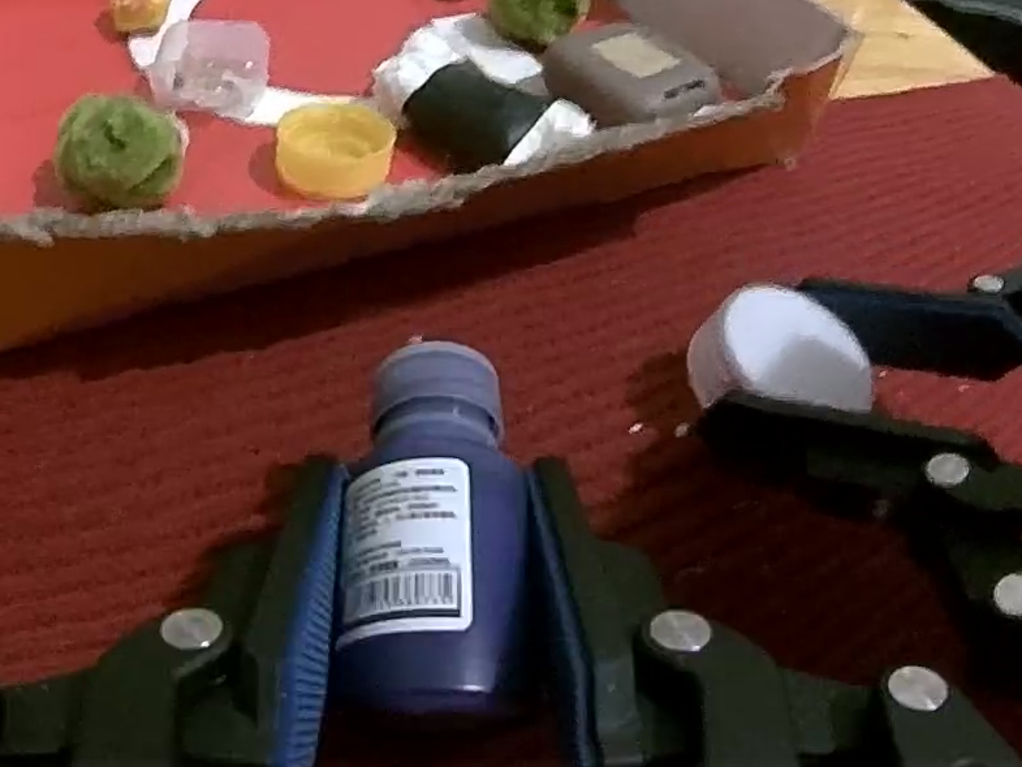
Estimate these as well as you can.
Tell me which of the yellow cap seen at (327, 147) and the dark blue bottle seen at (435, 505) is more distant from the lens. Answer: the yellow cap
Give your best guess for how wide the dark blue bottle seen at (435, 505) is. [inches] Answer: 1.0in
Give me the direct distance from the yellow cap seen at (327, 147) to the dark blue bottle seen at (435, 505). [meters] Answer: 0.127m
